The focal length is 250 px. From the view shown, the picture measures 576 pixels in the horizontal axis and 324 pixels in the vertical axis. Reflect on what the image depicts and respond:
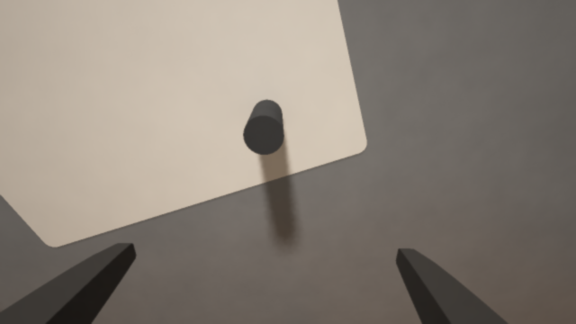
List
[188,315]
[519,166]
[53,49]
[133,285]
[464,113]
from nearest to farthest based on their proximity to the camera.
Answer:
[53,49] < [464,113] < [519,166] < [133,285] < [188,315]

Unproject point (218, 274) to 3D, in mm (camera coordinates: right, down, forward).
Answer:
(-88, 142, 316)

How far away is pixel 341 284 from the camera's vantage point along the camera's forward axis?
332 millimetres

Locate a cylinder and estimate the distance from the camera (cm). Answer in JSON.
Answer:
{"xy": [265, 128], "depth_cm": 17.4}

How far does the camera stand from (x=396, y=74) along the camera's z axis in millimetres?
230

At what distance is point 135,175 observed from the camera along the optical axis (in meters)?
0.259

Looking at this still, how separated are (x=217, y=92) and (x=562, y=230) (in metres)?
0.439

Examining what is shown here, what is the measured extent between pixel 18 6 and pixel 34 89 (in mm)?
64

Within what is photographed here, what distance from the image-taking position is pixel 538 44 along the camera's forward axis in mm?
225

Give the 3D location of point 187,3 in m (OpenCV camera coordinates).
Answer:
(-0.081, -0.128, 0.202)

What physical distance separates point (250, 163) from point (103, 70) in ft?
0.501

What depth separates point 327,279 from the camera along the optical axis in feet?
1.072

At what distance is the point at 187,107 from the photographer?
0.234m

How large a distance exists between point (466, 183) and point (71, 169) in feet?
1.374

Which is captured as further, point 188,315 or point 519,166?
point 188,315

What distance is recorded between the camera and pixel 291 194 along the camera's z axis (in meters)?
0.275

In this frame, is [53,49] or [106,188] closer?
[53,49]

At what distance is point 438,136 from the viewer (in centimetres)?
25.5
